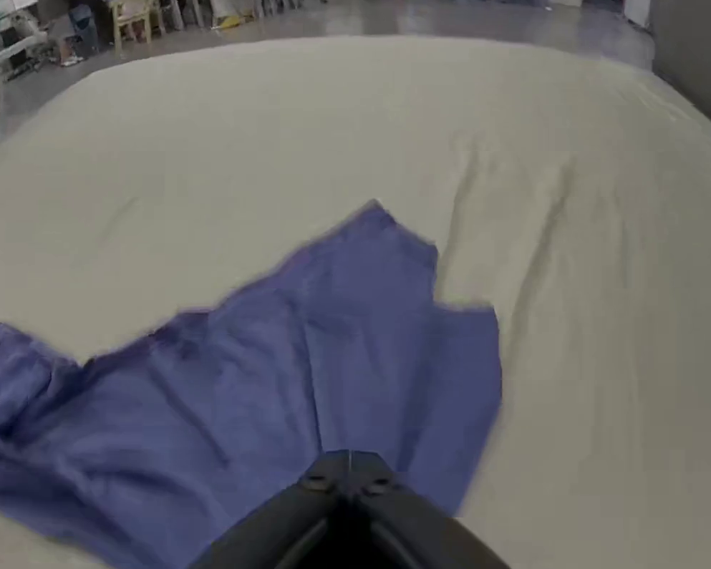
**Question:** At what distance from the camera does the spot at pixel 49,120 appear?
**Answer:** 0.916 meters.

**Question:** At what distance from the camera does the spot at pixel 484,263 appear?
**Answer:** 0.391 meters.

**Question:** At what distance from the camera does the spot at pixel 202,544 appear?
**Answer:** 0.225 meters.

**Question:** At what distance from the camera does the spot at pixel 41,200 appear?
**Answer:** 0.566 meters.

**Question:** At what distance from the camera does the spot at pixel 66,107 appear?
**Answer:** 0.975 meters.

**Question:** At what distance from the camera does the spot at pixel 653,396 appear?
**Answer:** 0.276 meters.

